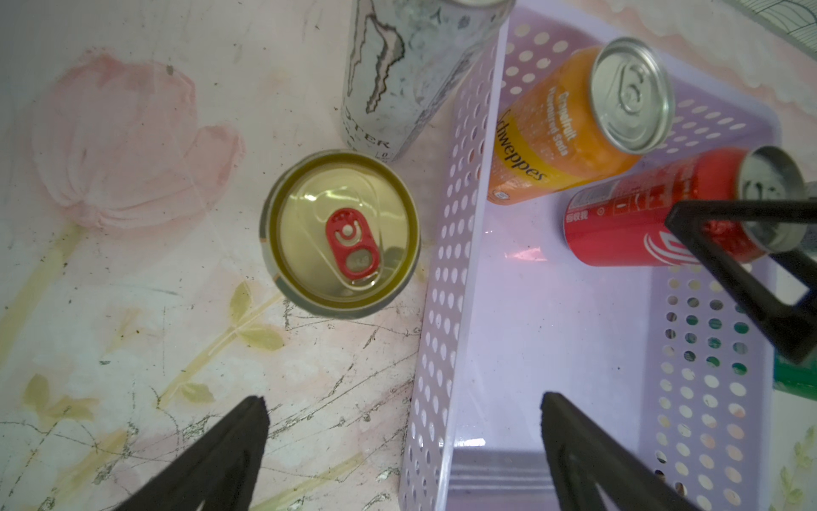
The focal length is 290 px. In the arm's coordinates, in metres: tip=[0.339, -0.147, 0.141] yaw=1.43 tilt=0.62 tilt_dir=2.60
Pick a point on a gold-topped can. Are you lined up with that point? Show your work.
Gold-topped can: at (338, 217)
Spot straight below the gripper: (358, 338)
Gap right in the picture ≈ -0.022 m
Gap up in the picture ≈ 0.062 m
Picture right, in the arm's axes = (cos(yaw), sin(yaw)) = (cos(1.43), sin(1.43)) = (0.140, 0.990)
Picture up, in the arm's axes = (-sin(yaw), cos(yaw)) = (-0.990, 0.140)
Move = gap right × picture right + gap up × picture up = -0.022 × (0.140, 0.990) + 0.062 × (-0.990, 0.140) = (-0.064, -0.013) m
Target = tip + move = (0.339, -0.147) + (-0.064, -0.013) = (0.275, -0.160) m
Distance to move = √((-0.064)² + (-0.013)²) = 0.065 m
Lined up (within 0.02 m)? 0.065 ≥ 0.02, so no
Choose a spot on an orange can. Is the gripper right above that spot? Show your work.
Orange can: at (591, 119)
Spot straight below the gripper: (358, 338)
Gap right in the picture ≈ 0.095 m
Gap up in the picture ≈ 0.111 m
Picture right, in the arm's axes = (cos(yaw), sin(yaw)) = (cos(1.43), sin(1.43)) = (0.140, 0.990)
Picture up, in the arm's axes = (-sin(yaw), cos(yaw)) = (-0.990, 0.140)
Move = gap right × picture right + gap up × picture up = 0.095 × (0.140, 0.990) + 0.111 × (-0.990, 0.140) = (-0.097, 0.110) m
Target = tip + move = (0.339, -0.147) + (-0.097, 0.110) = (0.242, -0.037) m
Distance to move = √((-0.097)² + 0.110²) = 0.147 m
Lined up (within 0.02 m)? 0.147 ≥ 0.02, so no
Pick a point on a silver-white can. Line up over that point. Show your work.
Silver-white can: at (415, 41)
Spot straight below the gripper: (358, 338)
Gap right in the picture ≈ 0.003 m
Gap up in the picture ≈ 0.117 m
Picture right, in the arm's axes = (cos(yaw), sin(yaw)) = (cos(1.43), sin(1.43)) = (0.140, 0.990)
Picture up, in the arm's axes = (-sin(yaw), cos(yaw)) = (-0.990, 0.140)
Move = gap right × picture right + gap up × picture up = 0.003 × (0.140, 0.990) + 0.117 × (-0.990, 0.140) = (-0.115, 0.019) m
Target = tip + move = (0.339, -0.147) + (-0.115, 0.019) = (0.224, -0.128) m
Distance to move = √((-0.115)² + 0.019²) = 0.117 m
Already lined up (within 0.02 m)? 0.117 ≥ 0.02, so no
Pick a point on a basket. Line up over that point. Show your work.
Basket: at (639, 341)
Spot straight below the gripper: (358, 338)
Gap right in the picture ≈ 0.277 m
Gap up in the picture ≈ -0.017 m
Picture right, in the arm's axes = (cos(yaw), sin(yaw)) = (cos(1.43), sin(1.43)) = (0.140, 0.990)
Picture up, in the arm's axes = (-sin(yaw), cos(yaw)) = (-0.990, 0.140)
Move = gap right × picture right + gap up × picture up = 0.277 × (0.140, 0.990) + (-0.017) × (-0.990, 0.140) = (0.056, 0.272) m
Target = tip + move = (0.339, -0.147) + (0.056, 0.272) = (0.395, 0.125) m
Distance to move = √(0.056² + 0.272²) = 0.278 m
Already lined up (within 0.02 m)? 0.278 ≥ 0.02, so no
